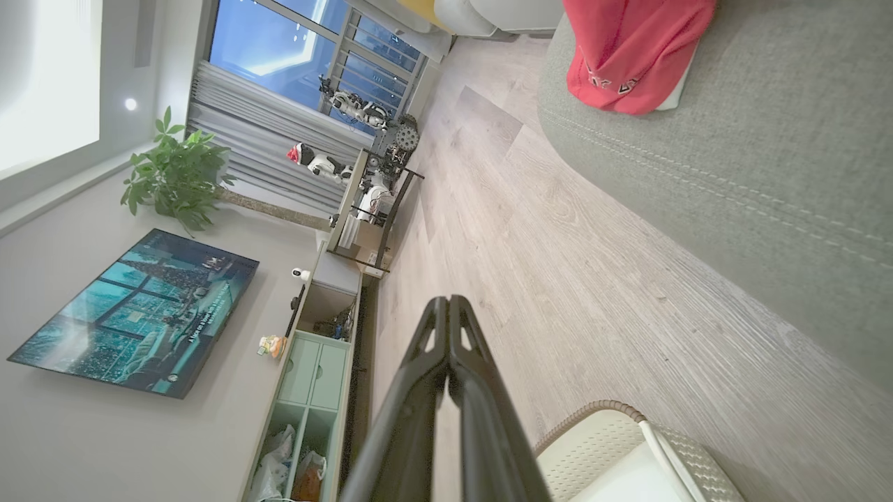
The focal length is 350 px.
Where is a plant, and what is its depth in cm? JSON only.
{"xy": [171, 182], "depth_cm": 254.7}
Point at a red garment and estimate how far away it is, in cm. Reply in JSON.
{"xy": [637, 33], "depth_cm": 25.8}
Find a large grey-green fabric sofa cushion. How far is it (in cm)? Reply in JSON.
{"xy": [733, 192], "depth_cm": 23.7}
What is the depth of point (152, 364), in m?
1.678
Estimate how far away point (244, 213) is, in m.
2.998
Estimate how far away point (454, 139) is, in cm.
198.0
